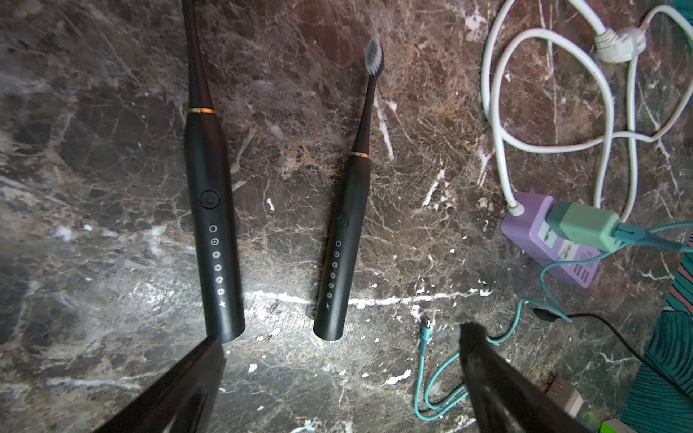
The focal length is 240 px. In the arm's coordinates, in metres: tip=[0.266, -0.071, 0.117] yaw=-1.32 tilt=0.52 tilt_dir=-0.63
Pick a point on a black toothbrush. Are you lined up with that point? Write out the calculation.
Black toothbrush: at (350, 206)
Where the gripper would land: (286, 261)
Error right in the image ≈ 0.043 m
Error up in the image ≈ 0.040 m
Image right, in the arm's axes = (cos(yaw), sin(yaw)) = (cos(-1.32), sin(-1.32)) = (0.248, -0.969)
Image up, in the arm's axes = (-sin(yaw), cos(yaw)) = (0.969, 0.248)
Move = error right * image right + error up * image up = 0.043 * (0.248, -0.969) + 0.040 * (0.969, 0.248) = (0.049, -0.032) m
Target = tip + move = (0.266, -0.071) + (0.049, -0.032) = (0.315, -0.103) m
Distance to move = sqrt(0.049^2 + (-0.032)^2) = 0.059 m
Lined up (within 0.02 m)? 0.059 >= 0.02, so no
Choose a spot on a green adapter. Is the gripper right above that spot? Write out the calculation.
Green adapter: at (585, 224)
Where the gripper would land: (286, 261)
Error right in the image ≈ 0.265 m
Error up in the image ≈ 0.018 m
Image right, in the arm's axes = (cos(yaw), sin(yaw)) = (cos(-1.32), sin(-1.32)) = (0.248, -0.969)
Image up, in the arm's axes = (-sin(yaw), cos(yaw)) = (0.969, 0.248)
Move = error right * image right + error up * image up = 0.265 * (0.248, -0.969) + 0.018 * (0.969, 0.248) = (0.083, -0.252) m
Target = tip + move = (0.266, -0.071) + (0.083, -0.252) = (0.349, -0.323) m
Distance to move = sqrt(0.083^2 + (-0.252)^2) = 0.265 m
Lined up (within 0.02 m)? 0.265 >= 0.02, so no
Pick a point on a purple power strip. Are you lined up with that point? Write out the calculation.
Purple power strip: at (528, 230)
Where the gripper would land: (286, 261)
Error right in the image ≈ 0.244 m
Error up in the image ≈ 0.007 m
Image right, in the arm's axes = (cos(yaw), sin(yaw)) = (cos(-1.32), sin(-1.32)) = (0.248, -0.969)
Image up, in the arm's axes = (-sin(yaw), cos(yaw)) = (0.969, 0.248)
Move = error right * image right + error up * image up = 0.244 * (0.248, -0.969) + 0.007 * (0.969, 0.248) = (0.067, -0.235) m
Target = tip + move = (0.266, -0.071) + (0.067, -0.235) = (0.333, -0.306) m
Distance to move = sqrt(0.067^2 + (-0.235)^2) = 0.244 m
Lined up (within 0.02 m)? 0.244 >= 0.02, so no
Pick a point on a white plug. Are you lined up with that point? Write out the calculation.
White plug: at (619, 47)
Where the gripper would land: (286, 261)
Error right in the image ≈ 0.384 m
Error up in the image ≈ 0.196 m
Image right, in the arm's axes = (cos(yaw), sin(yaw)) = (cos(-1.32), sin(-1.32)) = (0.248, -0.969)
Image up, in the arm's axes = (-sin(yaw), cos(yaw)) = (0.969, 0.248)
Move = error right * image right + error up * image up = 0.384 * (0.248, -0.969) + 0.196 * (0.969, 0.248) = (0.285, -0.323) m
Target = tip + move = (0.266, -0.071) + (0.285, -0.323) = (0.551, -0.394) m
Distance to move = sqrt(0.285^2 + (-0.323)^2) = 0.431 m
Lined up (within 0.02 m)? 0.431 >= 0.02, so no
